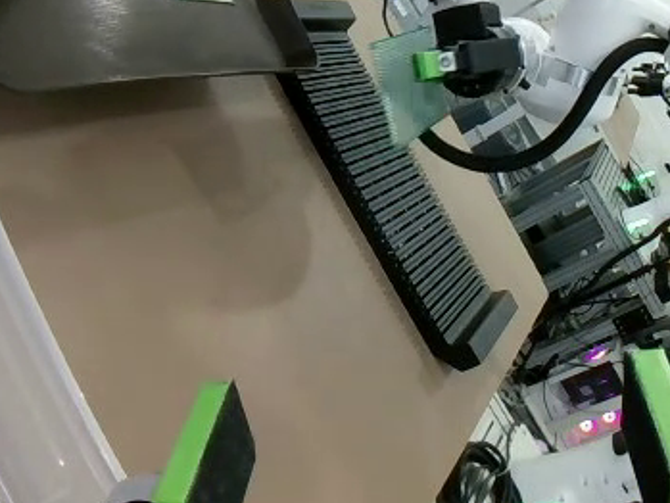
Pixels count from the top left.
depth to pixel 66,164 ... 502 mm
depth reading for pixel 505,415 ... 1068 mm
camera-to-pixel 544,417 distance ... 2922 mm
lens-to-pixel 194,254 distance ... 572 mm
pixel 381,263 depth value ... 784 mm
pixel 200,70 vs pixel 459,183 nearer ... pixel 200,70
